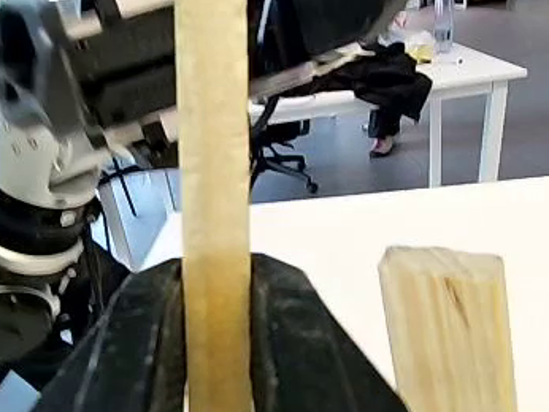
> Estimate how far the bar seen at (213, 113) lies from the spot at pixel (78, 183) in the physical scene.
About 22.6 centimetres
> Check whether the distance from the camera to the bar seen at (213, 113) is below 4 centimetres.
No
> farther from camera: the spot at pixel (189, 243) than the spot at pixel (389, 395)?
Yes
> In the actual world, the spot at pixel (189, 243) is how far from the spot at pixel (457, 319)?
About 12.2 centimetres
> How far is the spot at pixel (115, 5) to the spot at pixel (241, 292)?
About 13.7 centimetres
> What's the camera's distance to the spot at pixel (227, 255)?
About 8.2 centimetres
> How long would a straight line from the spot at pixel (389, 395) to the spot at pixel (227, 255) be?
About 3.4 centimetres
